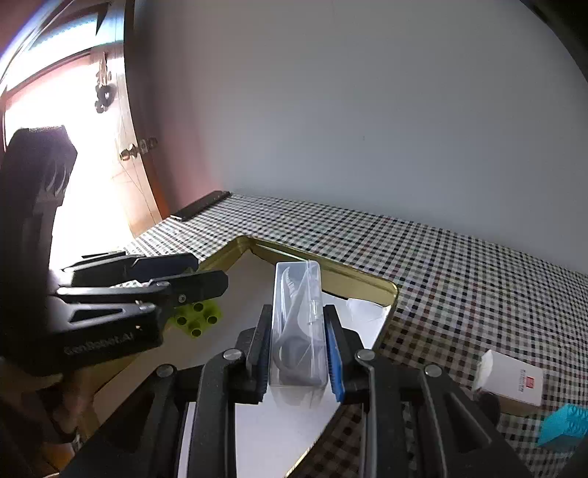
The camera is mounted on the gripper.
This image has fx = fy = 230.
How far from the camera would you say the point at <136, 201> is? Give it in centimeters. Answer in JSON. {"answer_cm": 89.3}
How far is the point at <251, 215> from the point at <453, 298>? Give it in centimeters. Answer in JSON. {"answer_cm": 39.3}
Quick one: the point at <269, 191> nearer the lens than the point at <216, 360>? Answer in JSON. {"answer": false}
Tell me the distance between the camera and the point at <453, 298>. Give it in centimeters. Answer in JSON. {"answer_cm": 22.1}
How much distance lies between the point at <269, 191> and the point at <216, 360>, point to point? Give it in centimeters. Answer in JSON. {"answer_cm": 51.2}
need distance the point at <212, 128> to the point at <136, 201>
Give it in centimeters. Answer in JSON. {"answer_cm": 66.5}
What's the depth to the point at <219, 384>? Give it in centimeters. Answer in JSON. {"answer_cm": 6.2}
Camera-to-point at <251, 215> range? Give it in centimeters. Answer in JSON. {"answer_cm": 46.0}
